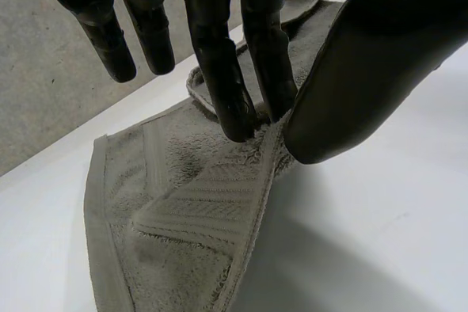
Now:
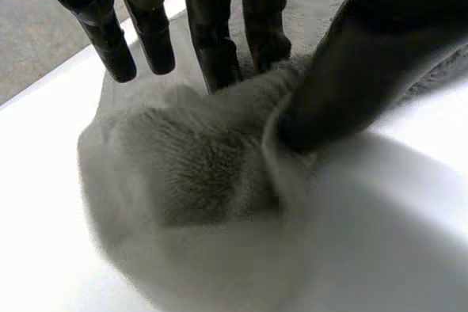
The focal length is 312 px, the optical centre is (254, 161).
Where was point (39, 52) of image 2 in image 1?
[29, 136]
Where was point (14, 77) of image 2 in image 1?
[2, 159]
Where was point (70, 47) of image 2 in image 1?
[59, 129]
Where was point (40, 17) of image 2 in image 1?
[34, 104]
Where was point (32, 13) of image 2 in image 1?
[27, 101]
